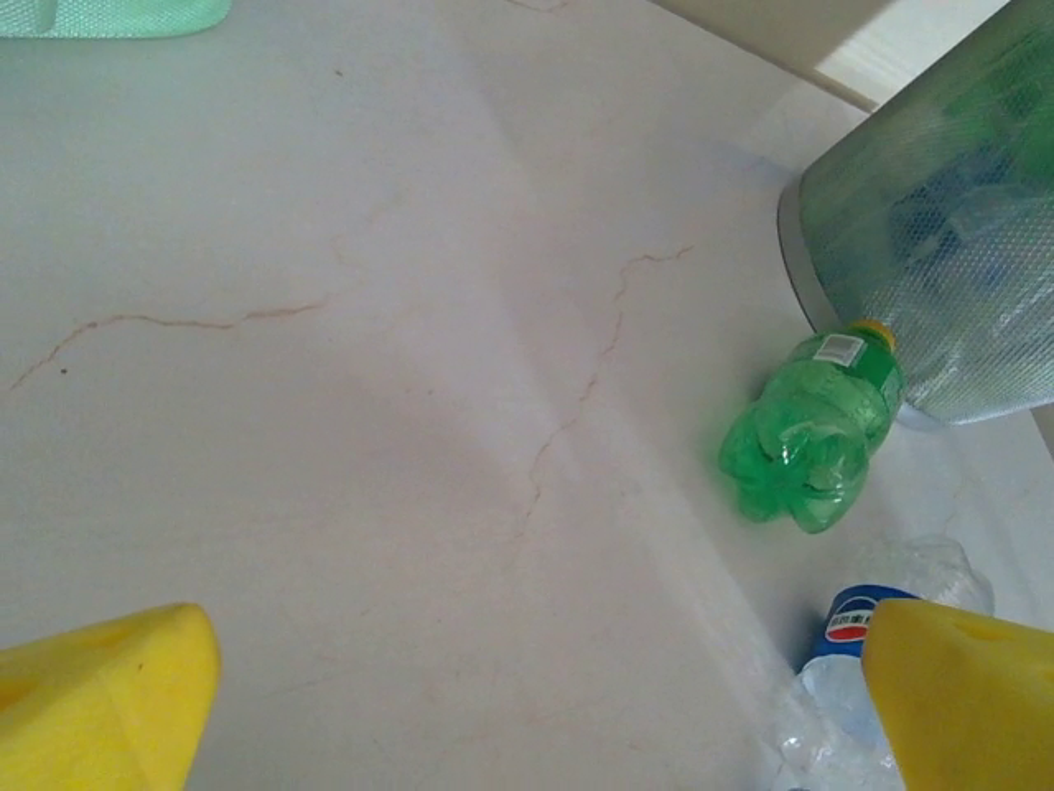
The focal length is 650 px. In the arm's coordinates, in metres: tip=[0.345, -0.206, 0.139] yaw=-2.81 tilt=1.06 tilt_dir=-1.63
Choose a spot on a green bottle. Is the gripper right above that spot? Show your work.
Green bottle: pixel (796, 452)
Where the gripper would land: (301, 687)
Offset right in the picture ≈ 0.179 m
Offset up in the picture ≈ 0.094 m
Picture right, in the arm's axes = (cos(yaw), sin(yaw)) = (cos(-2.81), sin(-2.81)) = (-0.946, -0.326)
Picture up, in the arm's axes = (-sin(yaw), cos(yaw)) = (0.326, -0.946)
Move = offset right · picture right + offset up · picture up = 0.179 · (-0.946, -0.326) + 0.094 · (0.326, -0.946) = (-0.139, -0.147) m
Target = tip + move = (0.345, -0.206) + (-0.139, -0.147) = (0.206, -0.353) m
Length of the move = √((-0.139)² + (-0.147)²) = 0.202 m
Lined up (within 0.02 m)? 0.202 ≥ 0.02, so no
